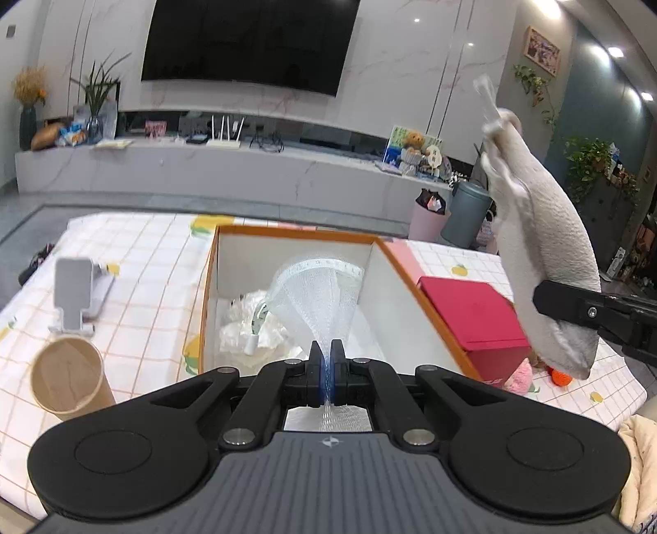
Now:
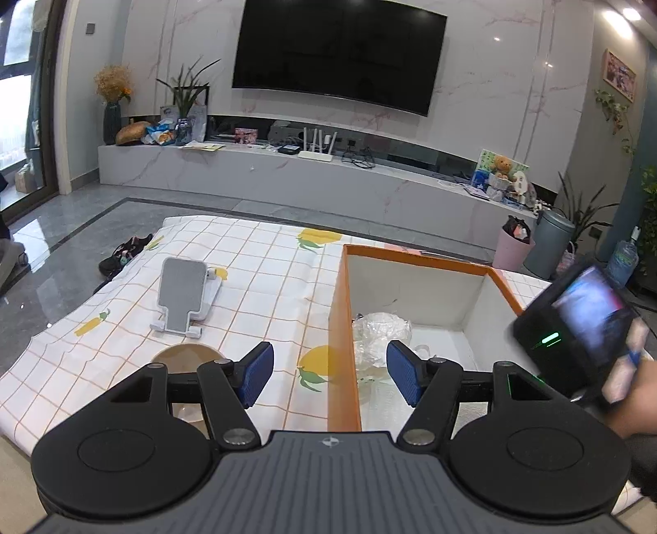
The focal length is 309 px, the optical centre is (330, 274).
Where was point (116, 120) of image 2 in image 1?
[31, 124]
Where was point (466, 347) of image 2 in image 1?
[363, 322]
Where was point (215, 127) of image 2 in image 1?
[127, 123]
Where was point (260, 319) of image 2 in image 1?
[148, 310]
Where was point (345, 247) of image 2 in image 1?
[218, 228]
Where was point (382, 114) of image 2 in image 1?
[290, 97]
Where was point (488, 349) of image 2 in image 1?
[382, 320]
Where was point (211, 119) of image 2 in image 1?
[122, 115]
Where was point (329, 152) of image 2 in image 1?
[237, 139]
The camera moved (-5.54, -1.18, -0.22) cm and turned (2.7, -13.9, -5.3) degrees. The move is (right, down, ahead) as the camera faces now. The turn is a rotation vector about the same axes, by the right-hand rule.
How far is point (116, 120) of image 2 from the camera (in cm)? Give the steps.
Same point in image 1: (31, 124)
Lens distortion: too large to triangulate
Estimated depth ≈ 156.0 cm
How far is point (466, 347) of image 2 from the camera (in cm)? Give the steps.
Same point in image 1: (363, 322)
Lens distortion: too large to triangulate
Estimated depth ≈ 38.8 cm
